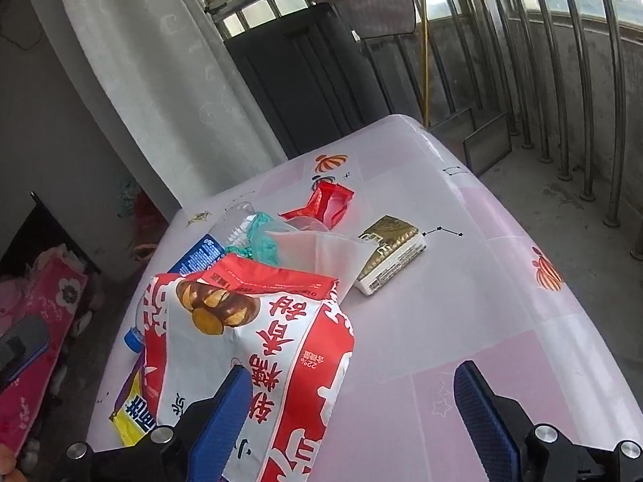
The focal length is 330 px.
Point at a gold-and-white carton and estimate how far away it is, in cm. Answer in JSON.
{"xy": [391, 252], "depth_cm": 28.1}
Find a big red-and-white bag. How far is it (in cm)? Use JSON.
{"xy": [258, 356], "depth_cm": 19.6}
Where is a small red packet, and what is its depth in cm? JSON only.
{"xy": [325, 204], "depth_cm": 39.4}
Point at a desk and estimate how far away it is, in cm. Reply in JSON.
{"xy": [502, 276], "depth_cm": 24.7}
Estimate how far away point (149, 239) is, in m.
1.13
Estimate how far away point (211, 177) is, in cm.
85.1
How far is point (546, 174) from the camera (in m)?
1.01
